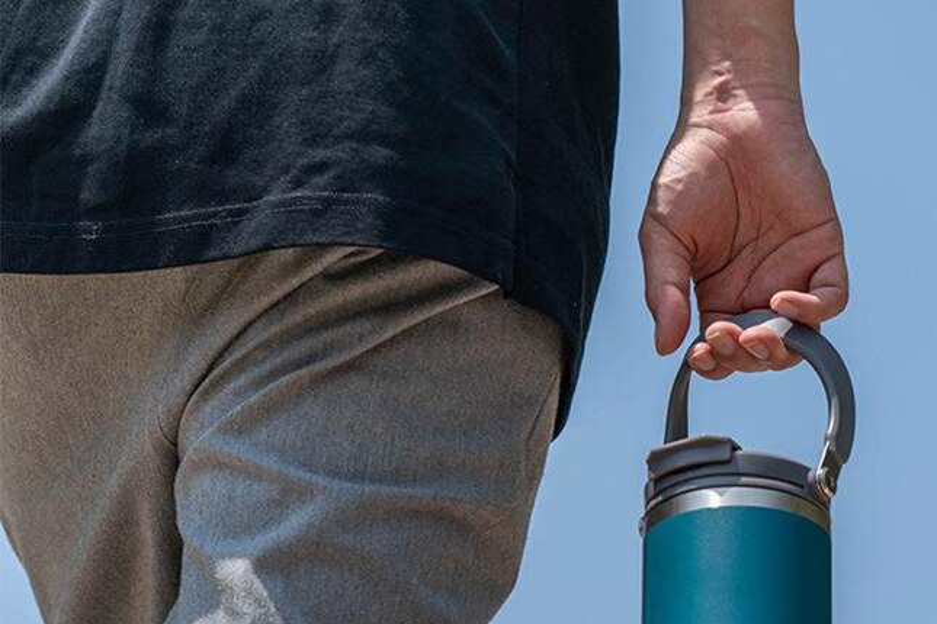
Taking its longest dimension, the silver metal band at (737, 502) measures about 0.08 m.
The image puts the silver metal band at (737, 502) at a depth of 1.37 m.
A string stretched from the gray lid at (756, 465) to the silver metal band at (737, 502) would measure 0.03 m.
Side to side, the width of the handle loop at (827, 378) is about 0.09 m.
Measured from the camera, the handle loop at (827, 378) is 1.47 m away.
